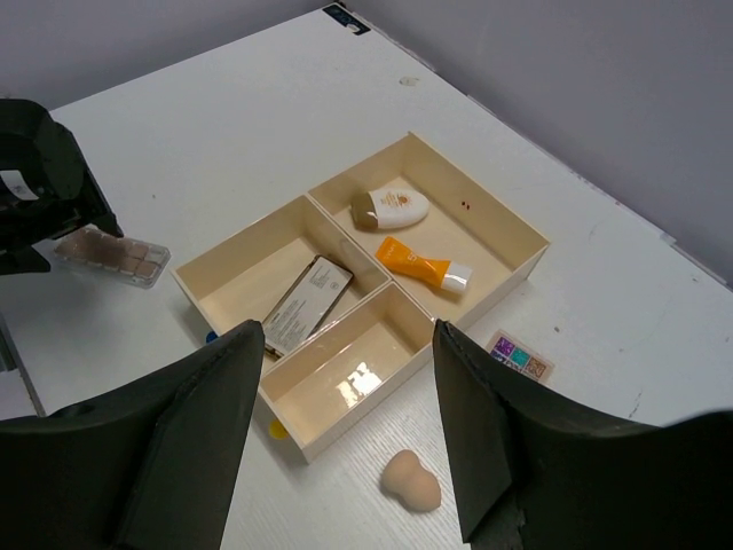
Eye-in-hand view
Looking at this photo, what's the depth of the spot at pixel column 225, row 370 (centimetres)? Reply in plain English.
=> Along the camera's viewing axis, the spot at pixel column 225, row 370 is 11.1 cm out.
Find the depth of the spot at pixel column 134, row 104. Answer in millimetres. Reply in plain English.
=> In camera coordinates, the spot at pixel column 134, row 104 has a depth of 680 mm.
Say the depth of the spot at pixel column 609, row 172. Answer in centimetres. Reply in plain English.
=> The spot at pixel column 609, row 172 appears at a camera distance of 62.6 cm.
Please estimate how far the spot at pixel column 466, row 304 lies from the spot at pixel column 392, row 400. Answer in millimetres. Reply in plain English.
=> The actual distance between the spot at pixel column 466, row 304 and the spot at pixel column 392, row 400 is close to 142 mm.
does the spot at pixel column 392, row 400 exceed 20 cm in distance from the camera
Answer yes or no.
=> yes
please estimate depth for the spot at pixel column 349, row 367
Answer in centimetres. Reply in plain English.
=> The spot at pixel column 349, row 367 sits 47.4 cm from the camera.
